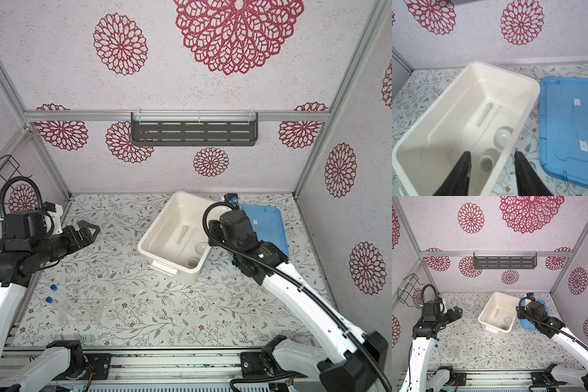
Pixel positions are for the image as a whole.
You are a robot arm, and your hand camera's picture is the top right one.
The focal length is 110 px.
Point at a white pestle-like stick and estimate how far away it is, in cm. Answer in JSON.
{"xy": [484, 115], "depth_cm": 44.7}
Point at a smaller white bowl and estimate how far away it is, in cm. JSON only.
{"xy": [486, 164], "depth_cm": 32.3}
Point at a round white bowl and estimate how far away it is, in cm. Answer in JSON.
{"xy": [502, 137], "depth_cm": 37.2}
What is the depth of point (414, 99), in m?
0.578
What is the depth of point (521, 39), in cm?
49.1
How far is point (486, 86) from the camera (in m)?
0.422
